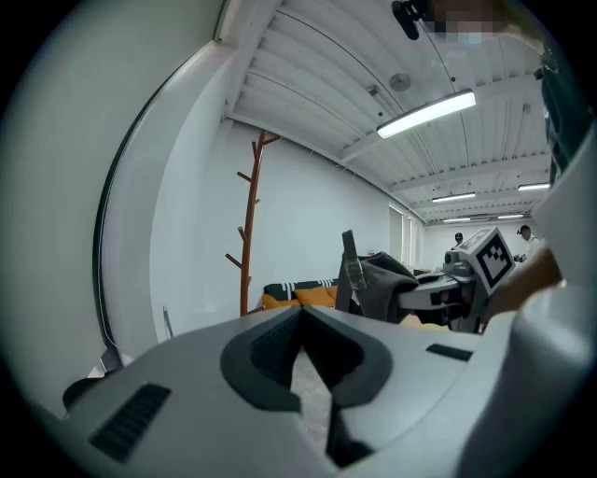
**Range to point <215, 265>? Answer in cm. Leave out the unit.**
129

**Please determine how far apart the cap at pixel <386, 286> and point <415, 235> are. Answer in cm. Leave out the unit.**
572

**Farther one, the coat rack at pixel <247, 233> or the cap at pixel <386, 286>?**
coat rack

**Point <404, 210> — depth? Answer in cm. Leave out the unit.**
367

**Roughly how far is point <276, 242> from the coat rack at pixel <247, 233> in the actual scene? Answer in cm. Leave out the unit.**
111

**Is point <415, 235> nearer the camera than point <280, 179>, or is it the reverse?**
point <280, 179>

**Please determine how far apart point <215, 265> and point <309, 176> are. Answer in cm. Leave out the unit.**
165

**How far back from the lens is point <276, 242>? Answer in cm. Leave out the unit.**
165

